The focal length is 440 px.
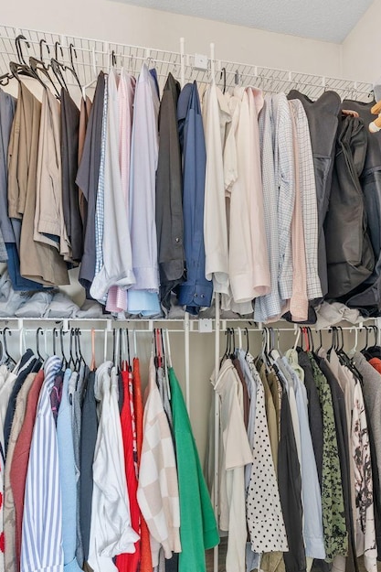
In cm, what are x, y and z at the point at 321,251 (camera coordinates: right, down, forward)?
(51, -13, 171)

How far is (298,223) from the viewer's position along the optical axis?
170cm

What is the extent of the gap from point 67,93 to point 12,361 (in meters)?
1.04

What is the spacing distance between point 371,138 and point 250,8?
101 centimetres

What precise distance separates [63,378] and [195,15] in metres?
1.96

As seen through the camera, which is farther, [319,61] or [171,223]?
[319,61]

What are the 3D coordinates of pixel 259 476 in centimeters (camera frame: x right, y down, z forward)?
(25, 69, 151)

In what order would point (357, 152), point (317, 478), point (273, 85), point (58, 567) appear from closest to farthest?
point (58, 567) < point (317, 478) < point (357, 152) < point (273, 85)

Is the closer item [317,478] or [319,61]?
[317,478]

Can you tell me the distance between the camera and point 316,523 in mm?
1531

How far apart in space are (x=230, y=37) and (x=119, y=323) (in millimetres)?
1632

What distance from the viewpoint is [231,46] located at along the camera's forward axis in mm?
2477

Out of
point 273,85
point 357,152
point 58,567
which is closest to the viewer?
point 58,567

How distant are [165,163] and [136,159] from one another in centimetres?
10

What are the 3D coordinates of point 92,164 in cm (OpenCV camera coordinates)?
(-33, -41, 158)

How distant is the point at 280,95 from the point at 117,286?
99 cm

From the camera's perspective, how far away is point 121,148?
1.62 metres

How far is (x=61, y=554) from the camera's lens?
134cm

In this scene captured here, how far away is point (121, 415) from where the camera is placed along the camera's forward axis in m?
1.53

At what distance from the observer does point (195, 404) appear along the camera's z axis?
88.2 inches

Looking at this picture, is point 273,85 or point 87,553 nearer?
point 87,553

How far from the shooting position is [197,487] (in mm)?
1481

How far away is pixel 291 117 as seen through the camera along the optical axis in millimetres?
1773
